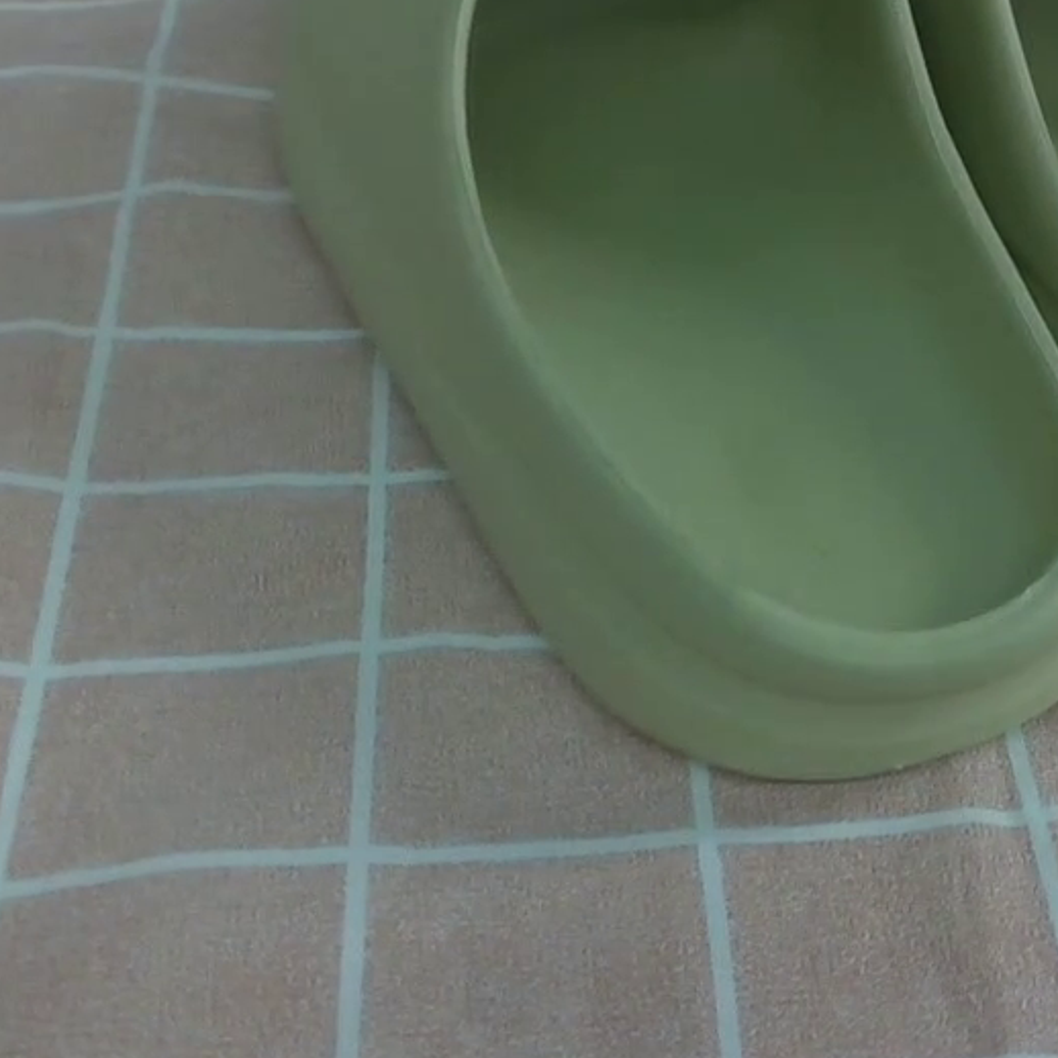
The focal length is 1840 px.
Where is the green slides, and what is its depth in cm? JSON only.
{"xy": [744, 307], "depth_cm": 32.1}
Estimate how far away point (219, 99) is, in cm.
39.5
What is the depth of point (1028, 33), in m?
0.401
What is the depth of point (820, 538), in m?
0.281
